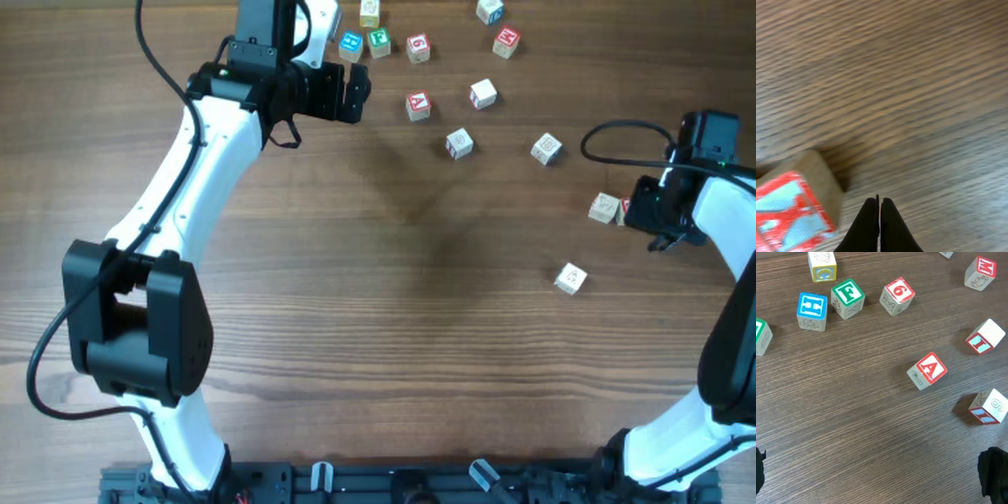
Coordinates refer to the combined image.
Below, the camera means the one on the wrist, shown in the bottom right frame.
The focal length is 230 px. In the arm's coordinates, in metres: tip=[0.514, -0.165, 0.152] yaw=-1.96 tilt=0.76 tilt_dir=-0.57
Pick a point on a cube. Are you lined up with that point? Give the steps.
Cube: at (928, 369)
Spot straight below the gripper: (848, 451)
Error right in the image: about 0.083 m
Error up in the image: about 0.088 m
Image right, in the arm's axes = (cos(yaw), sin(yaw)) = (cos(-1.96), sin(-1.96)) = (-0.379, -0.925)
Image up, in the arm's axes = (-sin(yaw), cos(yaw)) = (0.925, -0.379)
Move = error right * image right + error up * image up = 0.083 * (-0.379, -0.925) + 0.088 * (0.925, -0.379) = (0.050, -0.110) m
New position = tip + move = (0.514, -0.165) + (0.050, -0.110) = (0.564, -0.275) m
Length of the move = sqrt(0.050^2 + (-0.110)^2) = 0.121 m
Lined up (within 0.02 m)? 0.121 >= 0.02, so no
